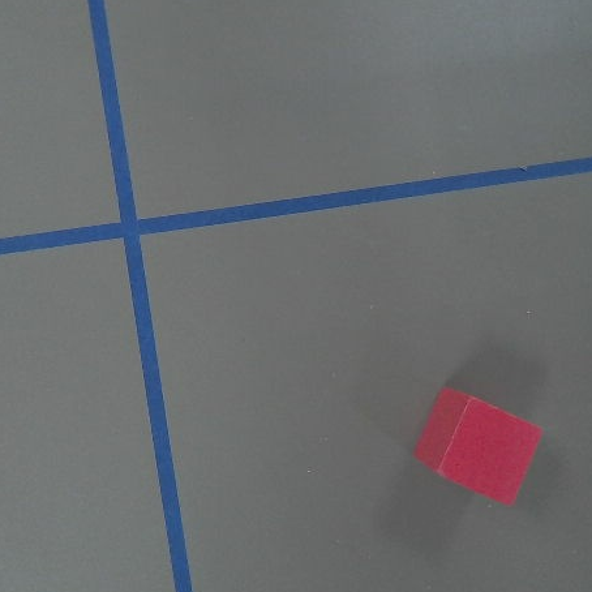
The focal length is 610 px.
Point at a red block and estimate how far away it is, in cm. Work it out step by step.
Location: (473, 444)
Opposite edges: (426, 423), (527, 466)
Size in the image = √((527 − 426)² + (466 − 423)²) = 110 px
Physical size ≈ 6.6 cm
Depth = focal length × physical size ÷ size in the image = 610 × 6.6 ÷ 110 = 36.6 cm
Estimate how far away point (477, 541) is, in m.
0.40
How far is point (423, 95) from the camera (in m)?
0.41
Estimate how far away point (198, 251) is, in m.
0.39
